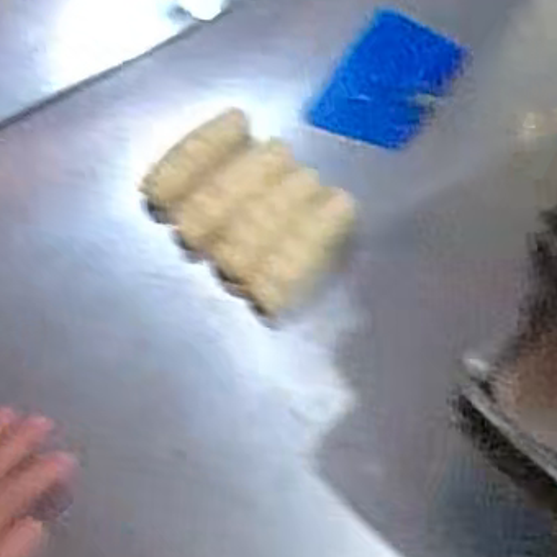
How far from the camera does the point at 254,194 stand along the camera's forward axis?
68.8 cm

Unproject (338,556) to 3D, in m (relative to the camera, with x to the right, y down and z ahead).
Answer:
(0.039, 0.182, 0.587)

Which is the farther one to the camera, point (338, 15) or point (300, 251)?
point (338, 15)

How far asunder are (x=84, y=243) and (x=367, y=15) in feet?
1.050

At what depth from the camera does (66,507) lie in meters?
0.603

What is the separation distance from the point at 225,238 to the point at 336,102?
0.553 ft

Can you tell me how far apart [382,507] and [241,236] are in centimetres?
22.2

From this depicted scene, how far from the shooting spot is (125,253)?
700mm

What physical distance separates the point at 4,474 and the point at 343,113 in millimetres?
391

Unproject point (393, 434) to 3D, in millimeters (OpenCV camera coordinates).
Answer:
(79, 107, 621)

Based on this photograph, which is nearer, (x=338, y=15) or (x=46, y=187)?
(x=46, y=187)

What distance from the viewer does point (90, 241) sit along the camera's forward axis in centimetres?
71.5

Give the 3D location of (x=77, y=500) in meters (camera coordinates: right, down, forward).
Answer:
(-0.136, 0.150, 0.606)

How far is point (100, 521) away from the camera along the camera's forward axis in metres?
0.597

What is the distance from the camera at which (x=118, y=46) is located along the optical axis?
827 millimetres

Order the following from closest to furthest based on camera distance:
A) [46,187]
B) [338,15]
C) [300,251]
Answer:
[300,251], [46,187], [338,15]

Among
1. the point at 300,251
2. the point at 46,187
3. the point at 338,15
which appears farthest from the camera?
the point at 338,15

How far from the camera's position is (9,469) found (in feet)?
2.034

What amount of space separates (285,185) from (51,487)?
0.275 meters

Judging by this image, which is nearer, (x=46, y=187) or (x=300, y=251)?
(x=300, y=251)

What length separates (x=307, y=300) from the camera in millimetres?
669

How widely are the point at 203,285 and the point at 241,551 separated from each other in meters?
0.199

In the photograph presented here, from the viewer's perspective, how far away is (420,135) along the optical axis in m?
0.754
